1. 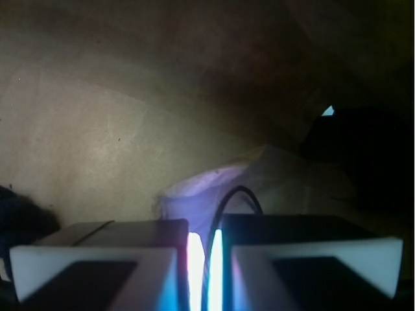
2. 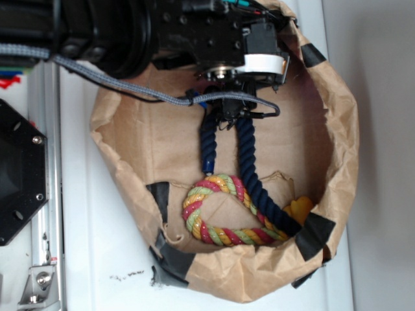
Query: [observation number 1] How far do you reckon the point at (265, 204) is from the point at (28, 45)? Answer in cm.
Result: 10.1 centimetres
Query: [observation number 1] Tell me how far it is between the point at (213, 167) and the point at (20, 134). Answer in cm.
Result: 6.6 centimetres
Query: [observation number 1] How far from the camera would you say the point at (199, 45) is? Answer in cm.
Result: 7.3 centimetres
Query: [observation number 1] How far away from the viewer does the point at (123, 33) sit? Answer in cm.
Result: 7.1 centimetres
